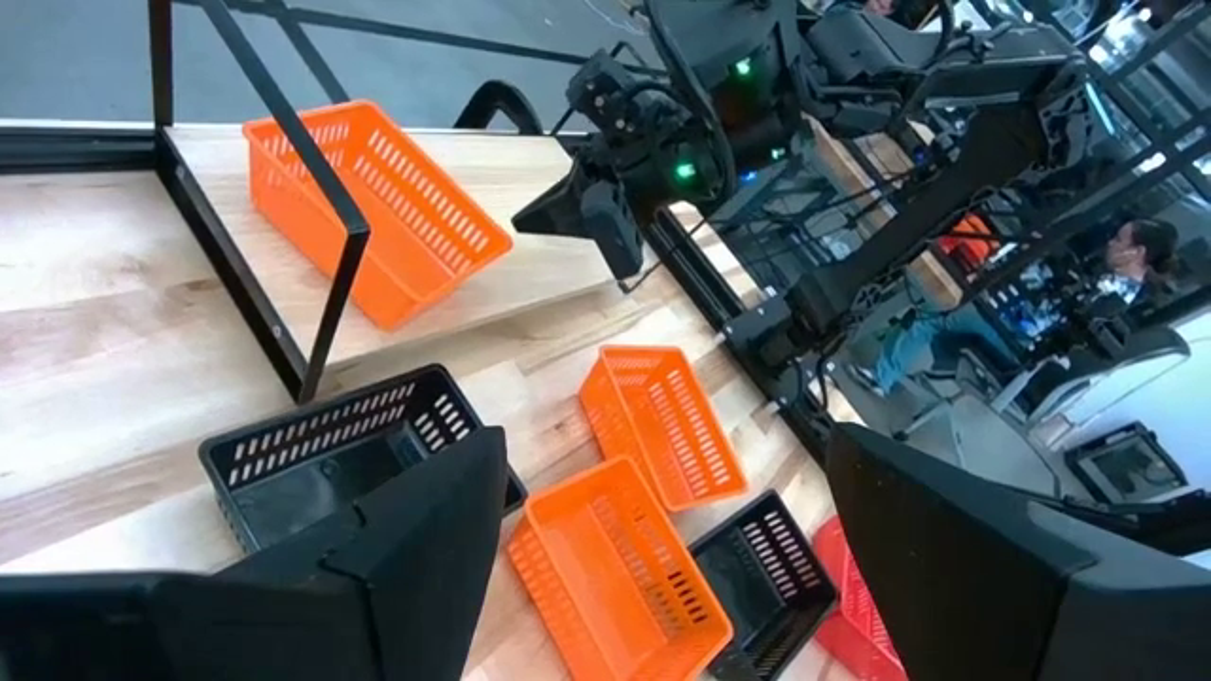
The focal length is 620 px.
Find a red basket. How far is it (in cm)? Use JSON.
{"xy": [852, 634], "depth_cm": 54.9}
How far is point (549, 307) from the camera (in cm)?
61.1
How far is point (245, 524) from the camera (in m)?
0.311
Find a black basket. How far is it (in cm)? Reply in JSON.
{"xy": [296, 464], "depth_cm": 36.7}
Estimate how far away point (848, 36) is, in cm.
37.8
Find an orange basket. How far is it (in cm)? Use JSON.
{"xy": [653, 422], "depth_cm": 61.1}
